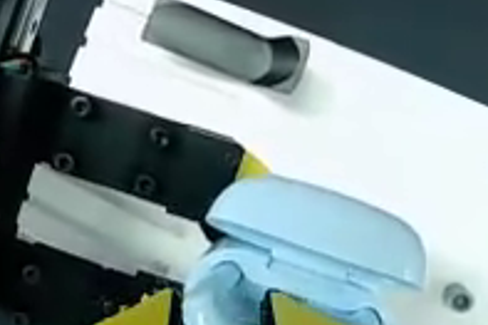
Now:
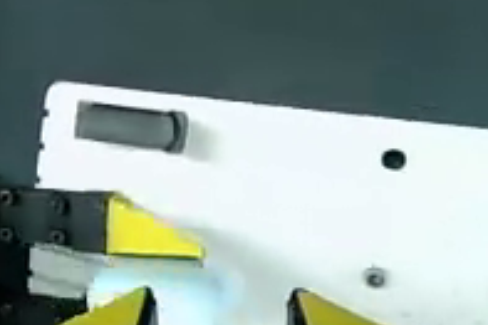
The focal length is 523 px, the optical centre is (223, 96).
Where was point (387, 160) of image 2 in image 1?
out of view
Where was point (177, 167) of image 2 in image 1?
[268, 112]
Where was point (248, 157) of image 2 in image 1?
[360, 121]
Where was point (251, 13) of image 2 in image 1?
out of view
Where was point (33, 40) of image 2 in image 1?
out of view
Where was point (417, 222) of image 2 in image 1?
out of view
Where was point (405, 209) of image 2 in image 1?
out of view
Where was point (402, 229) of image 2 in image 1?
out of view
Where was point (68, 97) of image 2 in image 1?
out of view
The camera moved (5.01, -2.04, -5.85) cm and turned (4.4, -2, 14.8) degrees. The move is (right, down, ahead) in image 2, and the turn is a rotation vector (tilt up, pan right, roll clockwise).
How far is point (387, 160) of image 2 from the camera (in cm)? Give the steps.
Same point in image 1: out of view, so can't triangulate
Depth by eye ≈ 24.5 cm
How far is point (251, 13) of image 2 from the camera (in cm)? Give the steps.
Same point in image 1: out of view, so can't triangulate
Depth by eye ≈ 28.5 cm
